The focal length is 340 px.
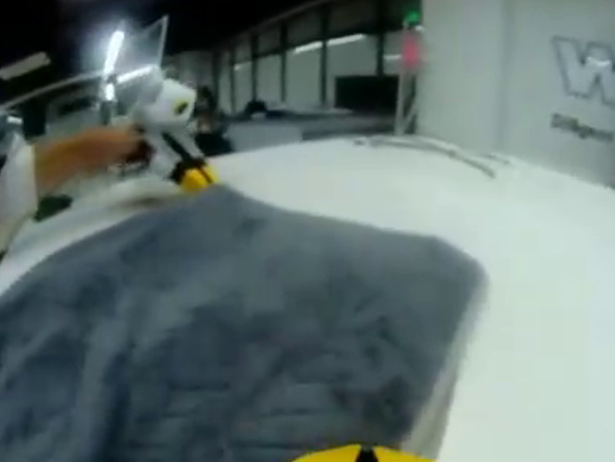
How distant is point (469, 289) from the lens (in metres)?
0.198

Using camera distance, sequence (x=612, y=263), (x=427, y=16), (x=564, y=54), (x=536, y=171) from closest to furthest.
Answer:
(x=612, y=263) → (x=536, y=171) → (x=564, y=54) → (x=427, y=16)

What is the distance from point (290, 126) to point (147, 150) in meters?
2.003

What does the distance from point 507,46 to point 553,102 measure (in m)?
0.541

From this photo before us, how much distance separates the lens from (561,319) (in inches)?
6.80

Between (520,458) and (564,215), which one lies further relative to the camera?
(564,215)

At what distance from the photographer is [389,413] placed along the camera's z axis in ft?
0.374

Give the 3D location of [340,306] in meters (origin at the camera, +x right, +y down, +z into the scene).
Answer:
(0.018, 0.041, 0.179)

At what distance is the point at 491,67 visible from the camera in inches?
82.11

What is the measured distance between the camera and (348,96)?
11.480 feet

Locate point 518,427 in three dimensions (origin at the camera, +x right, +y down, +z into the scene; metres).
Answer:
(0.090, 0.082, 0.106)

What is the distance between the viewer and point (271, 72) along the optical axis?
5133 millimetres

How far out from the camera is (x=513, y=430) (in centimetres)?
10.5

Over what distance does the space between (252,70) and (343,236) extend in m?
5.991

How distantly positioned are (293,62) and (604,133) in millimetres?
4223

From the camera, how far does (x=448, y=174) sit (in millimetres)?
556

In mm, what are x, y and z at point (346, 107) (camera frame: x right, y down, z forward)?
(386, -1364, 3523)

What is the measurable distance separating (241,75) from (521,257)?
6.280 metres

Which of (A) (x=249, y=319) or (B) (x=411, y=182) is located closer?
(A) (x=249, y=319)

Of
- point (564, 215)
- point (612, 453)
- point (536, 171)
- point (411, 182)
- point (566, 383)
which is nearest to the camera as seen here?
point (612, 453)

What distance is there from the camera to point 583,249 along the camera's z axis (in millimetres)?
276

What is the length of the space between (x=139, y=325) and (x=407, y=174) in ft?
1.589

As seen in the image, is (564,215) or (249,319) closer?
(249,319)
